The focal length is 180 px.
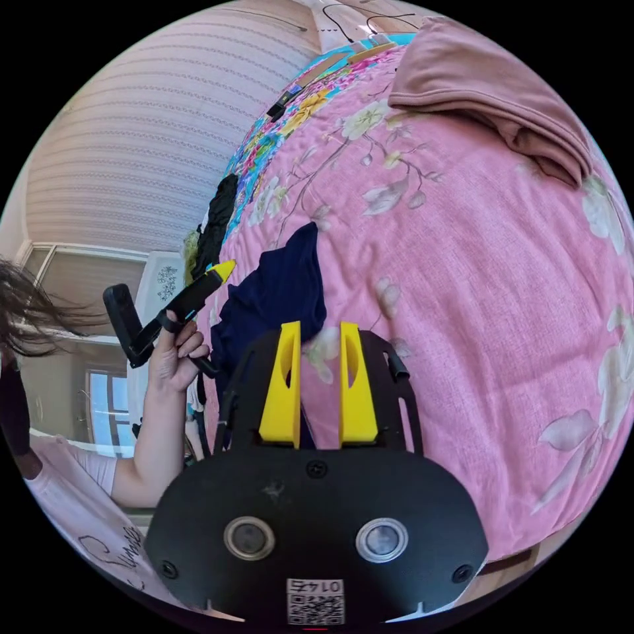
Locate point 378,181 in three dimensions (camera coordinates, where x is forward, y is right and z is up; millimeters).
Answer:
(179, 74, 173)

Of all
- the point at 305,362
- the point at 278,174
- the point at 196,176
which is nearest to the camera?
the point at 305,362

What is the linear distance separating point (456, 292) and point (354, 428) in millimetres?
129

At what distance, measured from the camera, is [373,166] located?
0.183 metres

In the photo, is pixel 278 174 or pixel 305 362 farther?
pixel 278 174

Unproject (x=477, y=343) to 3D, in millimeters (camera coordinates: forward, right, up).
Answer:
(106, 119, -15)

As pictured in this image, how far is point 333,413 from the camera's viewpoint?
0.649 feet

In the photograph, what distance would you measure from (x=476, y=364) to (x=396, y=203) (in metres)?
0.172

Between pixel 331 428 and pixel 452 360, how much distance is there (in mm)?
153

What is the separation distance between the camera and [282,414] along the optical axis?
0.216 feet

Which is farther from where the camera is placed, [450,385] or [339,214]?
[339,214]

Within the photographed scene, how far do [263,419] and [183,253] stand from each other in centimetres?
167.4

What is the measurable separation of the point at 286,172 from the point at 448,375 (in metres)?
0.464

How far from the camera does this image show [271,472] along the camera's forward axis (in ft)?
0.140

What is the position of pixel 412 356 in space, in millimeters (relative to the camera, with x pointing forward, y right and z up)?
(143, 80, -28)

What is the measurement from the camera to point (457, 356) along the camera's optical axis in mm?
117

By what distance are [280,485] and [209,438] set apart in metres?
1.027

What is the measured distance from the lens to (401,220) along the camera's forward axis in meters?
0.159

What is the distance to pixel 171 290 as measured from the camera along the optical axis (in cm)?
153.4

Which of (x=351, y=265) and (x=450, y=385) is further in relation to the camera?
(x=351, y=265)

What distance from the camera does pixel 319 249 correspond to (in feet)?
0.812

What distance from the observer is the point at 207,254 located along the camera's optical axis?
865 millimetres

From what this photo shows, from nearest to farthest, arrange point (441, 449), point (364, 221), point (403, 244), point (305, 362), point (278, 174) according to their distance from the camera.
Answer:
point (441, 449) < point (403, 244) < point (364, 221) < point (305, 362) < point (278, 174)
